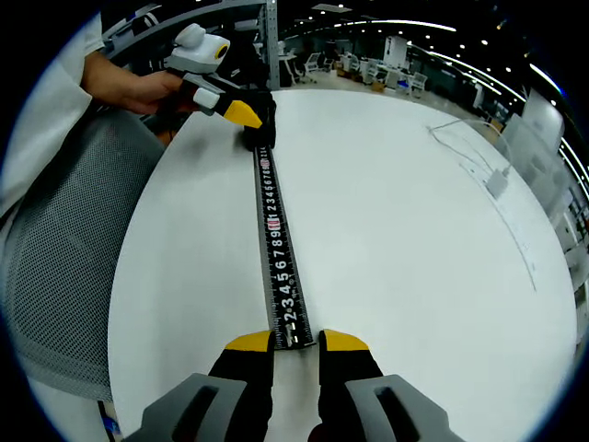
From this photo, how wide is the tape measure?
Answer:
roughly 26 mm
